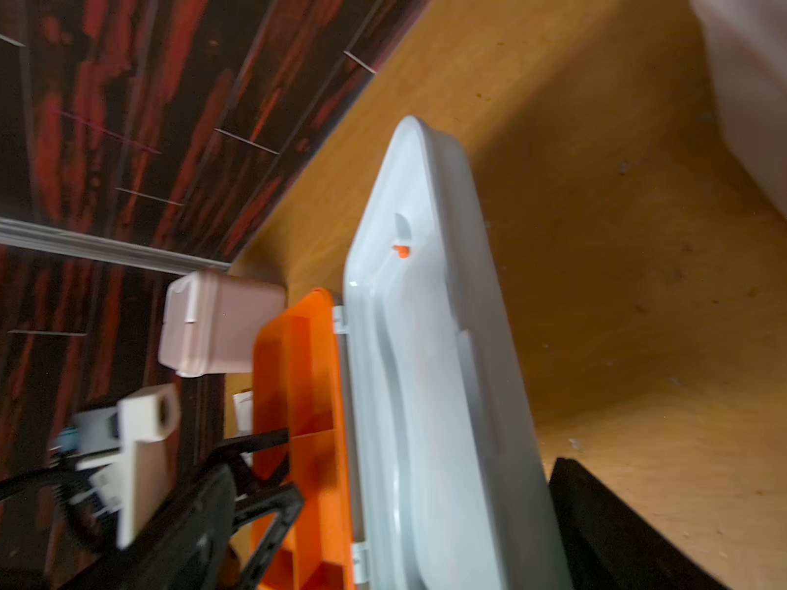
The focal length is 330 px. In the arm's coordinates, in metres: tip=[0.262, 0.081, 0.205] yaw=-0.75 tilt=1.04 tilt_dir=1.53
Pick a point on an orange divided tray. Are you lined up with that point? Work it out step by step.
Orange divided tray: pixel (317, 416)
Spot straight below the gripper: (605, 426)
Offset right in the image ≈ -0.195 m
Offset up in the image ≈ -0.003 m
Image right, in the arm's axes = (cos(yaw), sin(yaw)) = (cos(-0.75), sin(-0.75)) = (0.732, -0.682)
Image up, in the arm's axes = (-sin(yaw), cos(yaw)) = (0.682, 0.732)
Move = offset right · image right + offset up · image up = -0.195 · (0.732, -0.682) + (-0.003) · (0.682, 0.732) = (-0.145, 0.131) m
Goal = tip + move = (0.262, 0.081) + (-0.145, 0.131) = (0.117, 0.212) m
Length of the move = √((-0.145)² + 0.131²) = 0.195 m
Lined up (within 0.02 m)? 0.195 ≥ 0.02, so no
